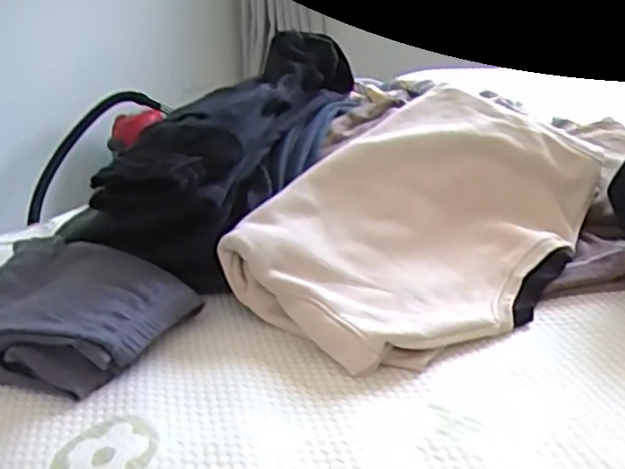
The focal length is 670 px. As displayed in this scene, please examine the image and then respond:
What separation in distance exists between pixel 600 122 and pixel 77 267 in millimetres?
936

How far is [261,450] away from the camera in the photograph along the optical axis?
1.911ft

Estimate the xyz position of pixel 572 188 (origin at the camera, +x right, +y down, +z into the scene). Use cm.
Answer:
(34.1, -6.0, 91.6)

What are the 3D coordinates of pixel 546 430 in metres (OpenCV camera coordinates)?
(0.204, 0.172, 0.602)

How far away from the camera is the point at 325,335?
2.294 ft

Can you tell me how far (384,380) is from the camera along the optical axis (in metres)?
0.679

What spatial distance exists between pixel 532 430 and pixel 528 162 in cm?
42.4

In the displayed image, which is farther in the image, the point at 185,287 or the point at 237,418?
the point at 185,287

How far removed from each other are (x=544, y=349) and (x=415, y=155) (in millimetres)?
309

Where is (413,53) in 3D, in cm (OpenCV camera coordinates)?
(38.0, -69.0, 261.2)

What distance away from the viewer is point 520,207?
91.3cm

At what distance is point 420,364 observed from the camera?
0.702m

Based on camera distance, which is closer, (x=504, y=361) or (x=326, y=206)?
(x=504, y=361)

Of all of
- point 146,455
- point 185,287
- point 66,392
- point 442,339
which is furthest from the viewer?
point 185,287

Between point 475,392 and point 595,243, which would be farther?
point 595,243

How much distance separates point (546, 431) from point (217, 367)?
325 millimetres

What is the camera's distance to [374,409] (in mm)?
634

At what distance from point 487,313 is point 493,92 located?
79.4 cm

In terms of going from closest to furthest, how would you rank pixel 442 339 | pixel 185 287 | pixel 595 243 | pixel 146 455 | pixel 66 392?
pixel 146 455
pixel 66 392
pixel 442 339
pixel 185 287
pixel 595 243

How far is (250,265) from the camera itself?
76.7cm

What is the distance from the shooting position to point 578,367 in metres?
0.694

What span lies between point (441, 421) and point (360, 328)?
0.413 feet

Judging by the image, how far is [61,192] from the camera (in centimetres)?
208.0
